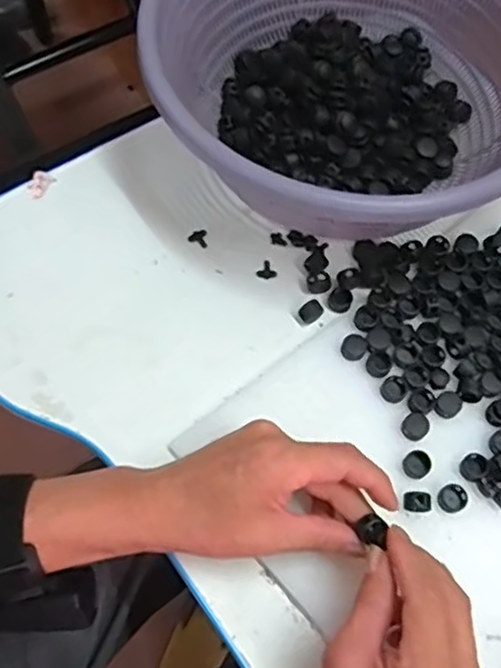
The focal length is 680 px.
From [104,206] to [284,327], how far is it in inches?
6.59

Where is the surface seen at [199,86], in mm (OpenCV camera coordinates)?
(-39, -194, 542)

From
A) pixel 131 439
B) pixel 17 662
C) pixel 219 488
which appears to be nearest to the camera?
pixel 219 488

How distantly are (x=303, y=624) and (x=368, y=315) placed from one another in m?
0.209

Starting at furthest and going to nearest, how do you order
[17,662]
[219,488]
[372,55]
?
[372,55] > [17,662] > [219,488]

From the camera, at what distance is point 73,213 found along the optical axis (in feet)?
1.709

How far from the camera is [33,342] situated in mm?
475

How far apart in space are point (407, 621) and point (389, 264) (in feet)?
0.845

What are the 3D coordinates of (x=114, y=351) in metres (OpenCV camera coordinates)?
(-0.095, 0.013, 0.477)

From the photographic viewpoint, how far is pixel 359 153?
0.526 meters

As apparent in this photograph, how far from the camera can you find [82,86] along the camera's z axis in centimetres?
148.3

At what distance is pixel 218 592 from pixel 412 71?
1.403ft

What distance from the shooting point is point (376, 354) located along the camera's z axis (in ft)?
1.512

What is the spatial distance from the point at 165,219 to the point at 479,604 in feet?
1.131

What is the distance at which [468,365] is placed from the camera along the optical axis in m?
0.451

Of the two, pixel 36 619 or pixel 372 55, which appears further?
pixel 372 55

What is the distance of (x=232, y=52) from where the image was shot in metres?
0.572

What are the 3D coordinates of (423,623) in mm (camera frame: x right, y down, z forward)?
(84, 140, 318)

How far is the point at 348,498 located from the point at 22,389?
0.756ft

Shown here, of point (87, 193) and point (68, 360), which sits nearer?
point (68, 360)

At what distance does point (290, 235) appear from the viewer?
519 millimetres

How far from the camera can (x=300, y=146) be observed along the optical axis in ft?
1.719

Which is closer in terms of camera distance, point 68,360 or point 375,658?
point 375,658
